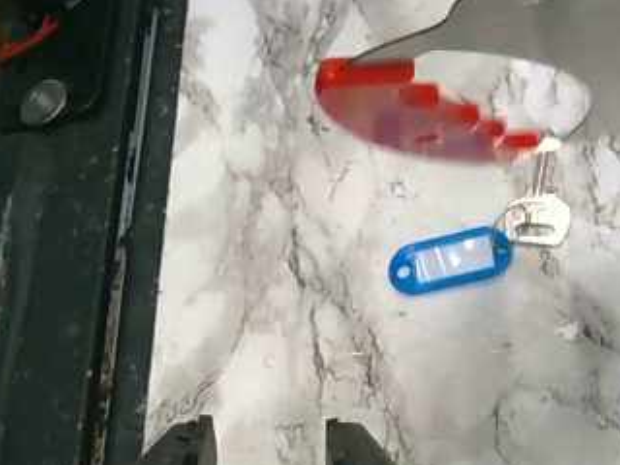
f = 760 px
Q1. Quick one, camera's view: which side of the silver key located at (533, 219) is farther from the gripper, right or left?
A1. Right

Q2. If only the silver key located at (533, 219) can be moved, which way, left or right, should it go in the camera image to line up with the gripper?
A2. Left

